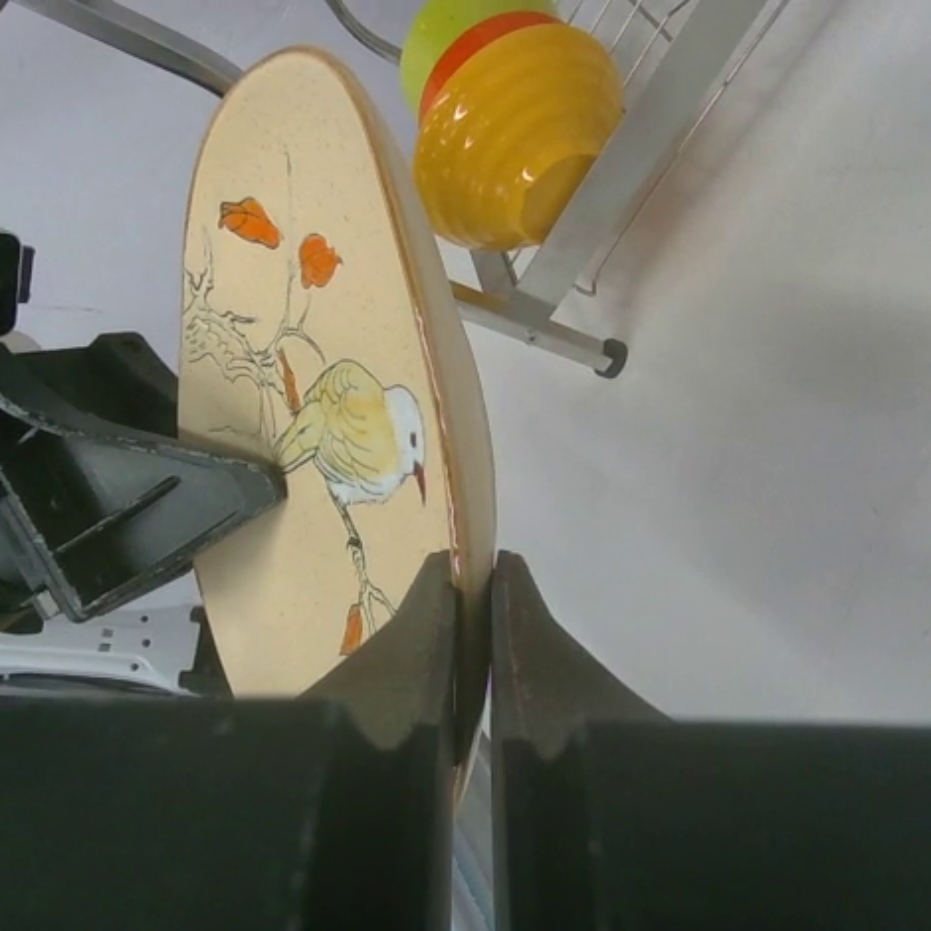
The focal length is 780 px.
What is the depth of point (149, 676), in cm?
53.0
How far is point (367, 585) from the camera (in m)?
0.20
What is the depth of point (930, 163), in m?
0.30
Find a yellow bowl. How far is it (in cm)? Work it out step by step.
Position in the image: (514, 131)
Opposite edges: (444, 90), (581, 177)
Apparent size = sqrt((581 - 444)^2 + (177 - 90)^2) = 162 px
Actual size: about 7.8 cm
Depth = focal length * actual size / apparent size = 780 * 7.8 / 162 = 37.6 cm
